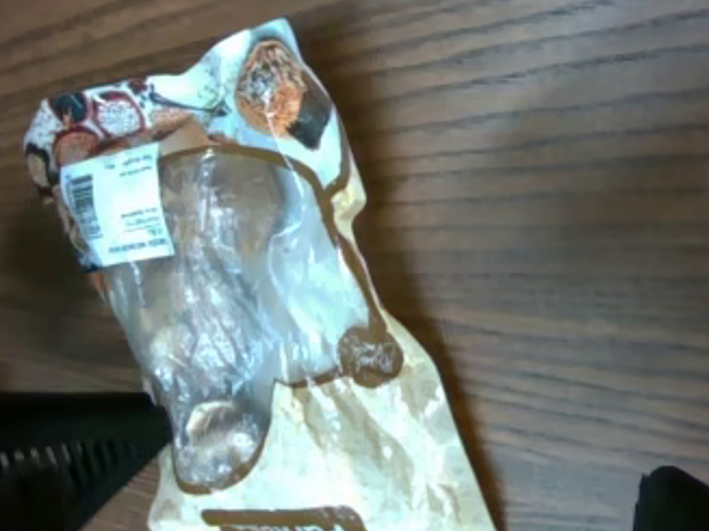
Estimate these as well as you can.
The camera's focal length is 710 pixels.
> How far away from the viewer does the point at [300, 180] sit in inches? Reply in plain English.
Depth: 8.9 inches.
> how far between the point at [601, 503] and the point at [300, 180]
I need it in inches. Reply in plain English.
Around 5.9 inches, point to point.
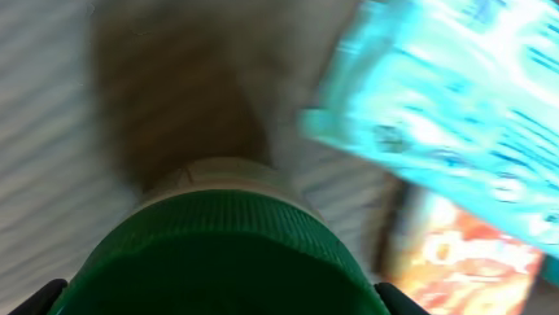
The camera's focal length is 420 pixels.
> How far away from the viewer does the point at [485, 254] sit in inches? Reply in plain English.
Depth: 6.8 inches.
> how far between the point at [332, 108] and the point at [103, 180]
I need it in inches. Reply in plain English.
Around 3.6 inches, point to point.
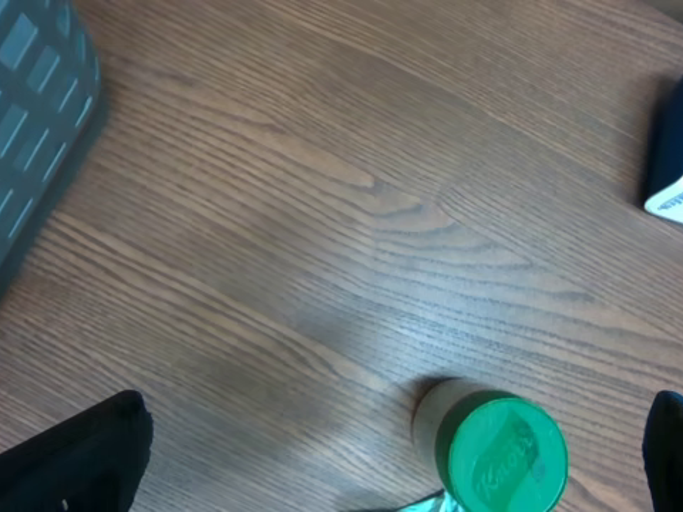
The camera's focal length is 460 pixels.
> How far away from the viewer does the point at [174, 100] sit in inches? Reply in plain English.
Depth: 13.2 inches.
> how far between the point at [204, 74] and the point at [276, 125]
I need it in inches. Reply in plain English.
Around 2.5 inches, point to point.
